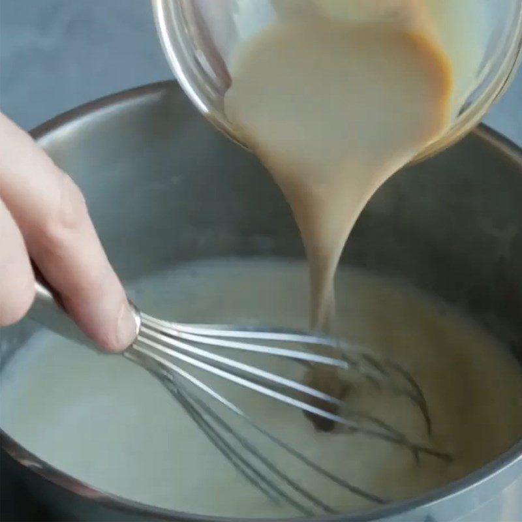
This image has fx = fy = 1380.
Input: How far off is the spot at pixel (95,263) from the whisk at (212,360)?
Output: 86 mm
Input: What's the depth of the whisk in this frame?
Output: 418 mm
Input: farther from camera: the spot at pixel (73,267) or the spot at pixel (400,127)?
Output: the spot at pixel (400,127)
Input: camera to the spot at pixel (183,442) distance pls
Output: 464 mm
